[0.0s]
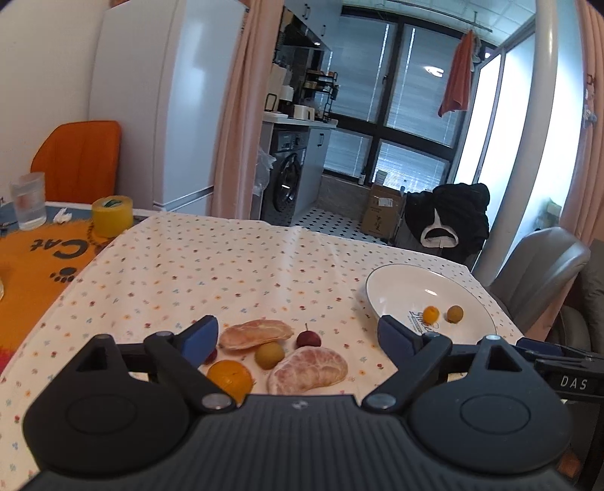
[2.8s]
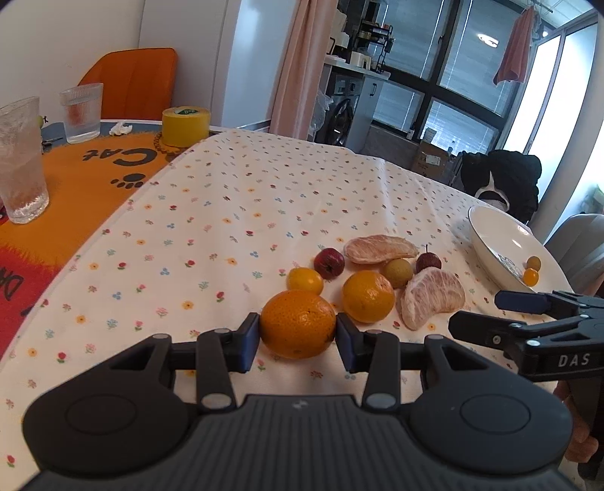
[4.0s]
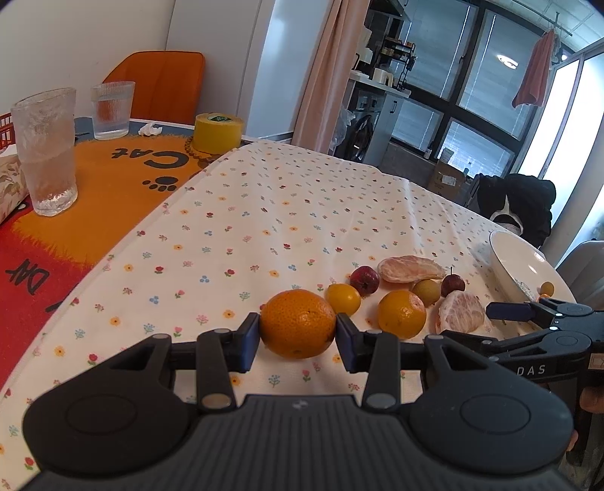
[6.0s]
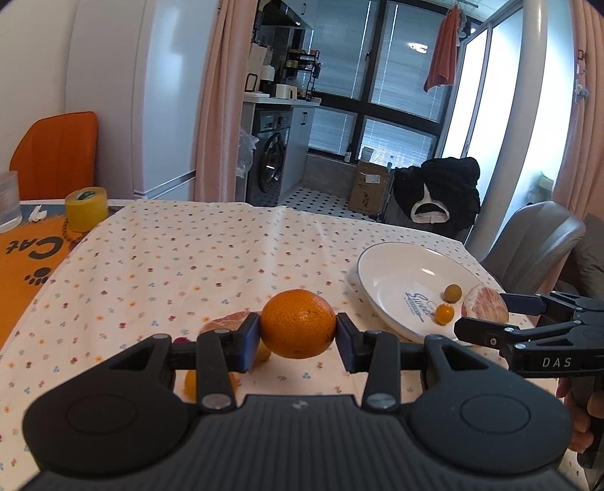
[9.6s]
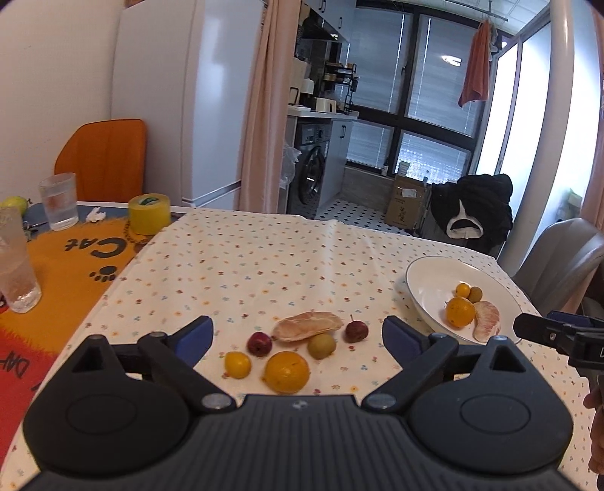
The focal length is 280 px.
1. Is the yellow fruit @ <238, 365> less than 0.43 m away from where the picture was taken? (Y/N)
Y.
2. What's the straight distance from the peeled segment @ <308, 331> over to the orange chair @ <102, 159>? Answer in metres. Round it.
About 1.06 m.
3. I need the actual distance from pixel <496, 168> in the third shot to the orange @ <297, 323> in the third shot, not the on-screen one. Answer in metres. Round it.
About 2.97 m.
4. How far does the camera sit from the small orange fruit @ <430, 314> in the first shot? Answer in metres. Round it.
About 0.35 m.
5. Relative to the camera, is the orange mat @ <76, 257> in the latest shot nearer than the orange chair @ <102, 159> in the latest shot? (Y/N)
Y.
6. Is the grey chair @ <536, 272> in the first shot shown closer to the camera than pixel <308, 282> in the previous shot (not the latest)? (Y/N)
N.
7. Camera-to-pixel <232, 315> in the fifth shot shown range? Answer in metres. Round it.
About 0.31 m.
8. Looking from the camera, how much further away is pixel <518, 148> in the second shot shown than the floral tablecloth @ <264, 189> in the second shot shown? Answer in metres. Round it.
About 1.31 m.
